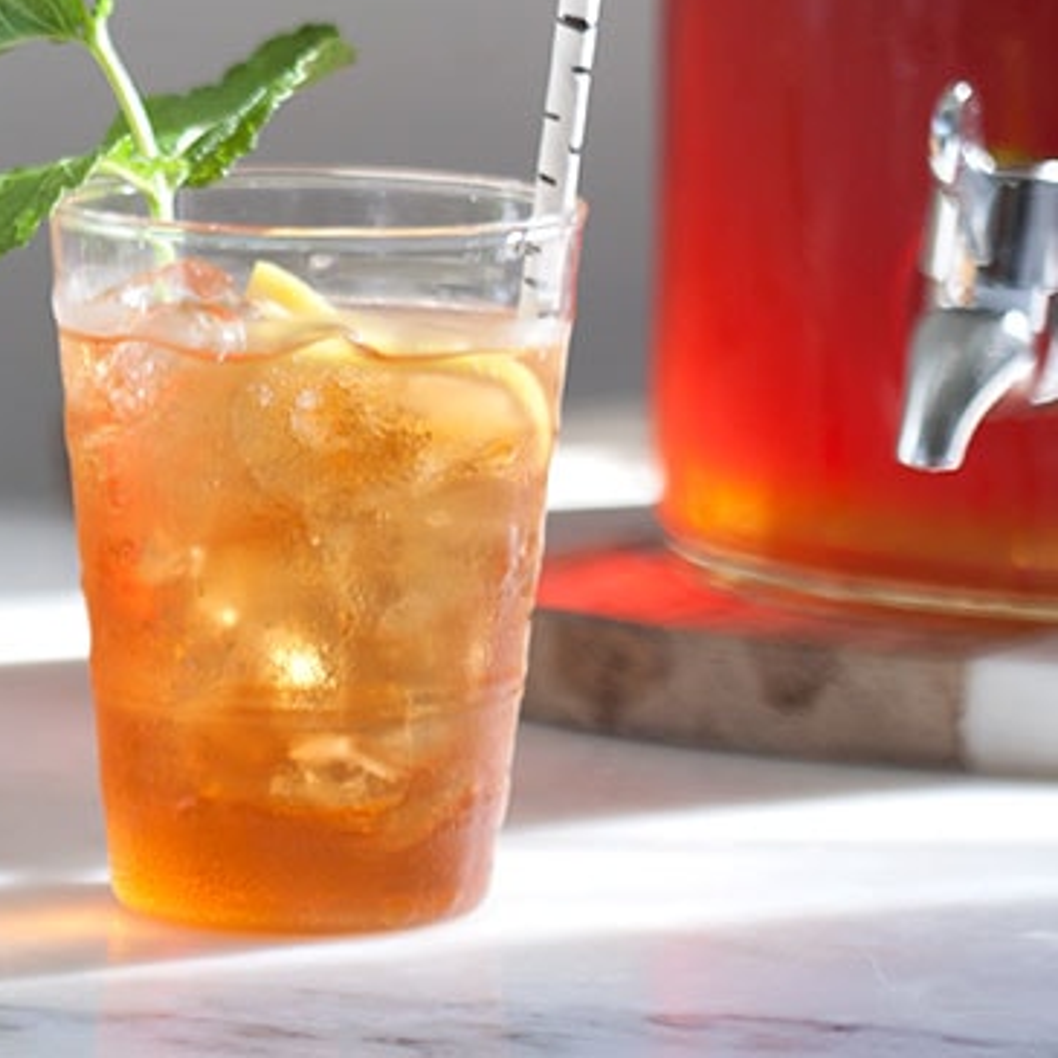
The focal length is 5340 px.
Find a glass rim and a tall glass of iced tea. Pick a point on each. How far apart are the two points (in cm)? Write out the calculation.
Glass rim: pixel (137, 210), depth ≈ 83.8 cm
Tall glass of iced tea: pixel (308, 531), depth ≈ 80.0 cm
Gap across the image ≈ 5.3 cm
Depth gap = 83.8 − 80.0 = 3.8 cm
Distance = √(gap across the image² + depth gap²) = √(5.3² + 3.8²) = 6.5 cm
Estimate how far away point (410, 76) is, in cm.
127.2
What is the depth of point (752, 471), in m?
0.975
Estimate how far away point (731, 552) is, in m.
0.979
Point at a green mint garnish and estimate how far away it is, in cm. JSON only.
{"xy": [76, 13], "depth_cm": 85.5}
